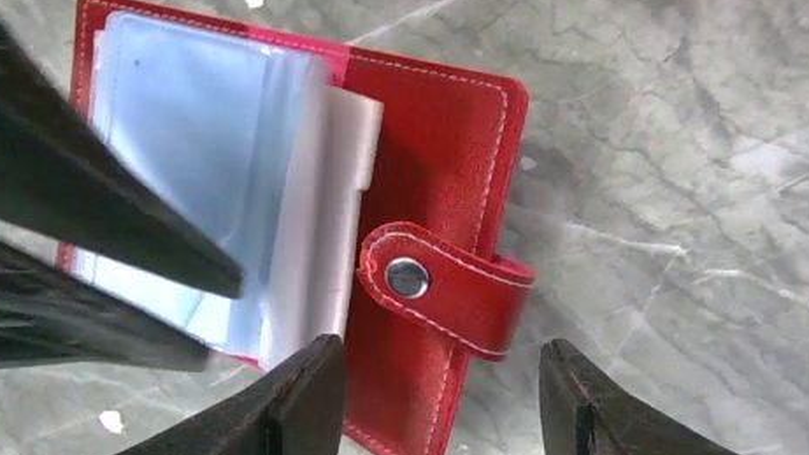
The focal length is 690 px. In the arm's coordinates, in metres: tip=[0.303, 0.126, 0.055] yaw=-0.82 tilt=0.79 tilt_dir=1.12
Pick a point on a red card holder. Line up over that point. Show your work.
Red card holder: at (432, 204)
Spot straight below the gripper: (453, 343)
Error right in the image ≈ -0.009 m
Error up in the image ≈ 0.029 m
Image right, in the arm's axes = (cos(yaw), sin(yaw)) = (cos(-0.82), sin(-0.82)) = (0.682, -0.731)
Image up, in the arm's axes = (-sin(yaw), cos(yaw)) = (0.731, 0.682)
Move = error right × image right + error up × image up = -0.009 × (0.682, -0.731) + 0.029 × (0.731, 0.682) = (0.015, 0.026) m
Target = tip + move = (0.303, 0.126) + (0.015, 0.026) = (0.318, 0.152) m
Distance to move = √(0.015² + 0.026²) = 0.030 m
Lined up before moving (within 0.02 m)? 0.030 ≥ 0.02, so no
